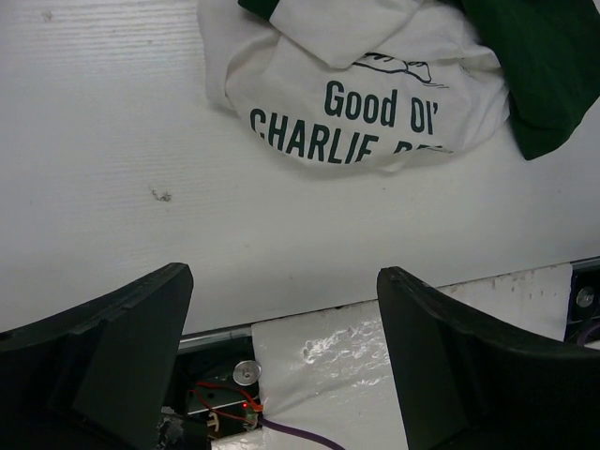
I need to know whether the green fabric at pixel (x=545, y=41) is less than 10 centimeters from the hand's fingertips. Write 1 for yes and 0 for no.
Answer: 0
